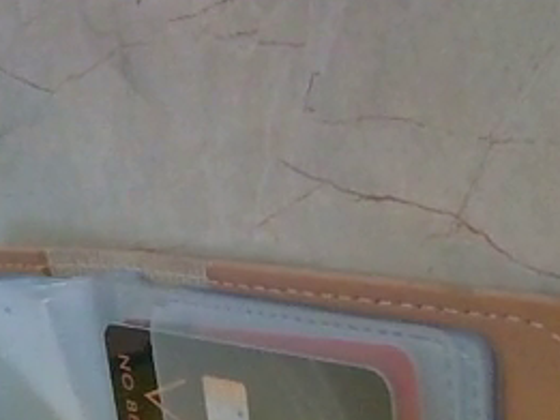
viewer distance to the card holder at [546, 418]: 0.08 m
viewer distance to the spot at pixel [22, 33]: 0.15 m
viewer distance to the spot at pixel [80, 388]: 0.13 m
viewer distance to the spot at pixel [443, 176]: 0.09 m
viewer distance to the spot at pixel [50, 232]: 0.16 m
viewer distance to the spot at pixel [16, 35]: 0.15 m
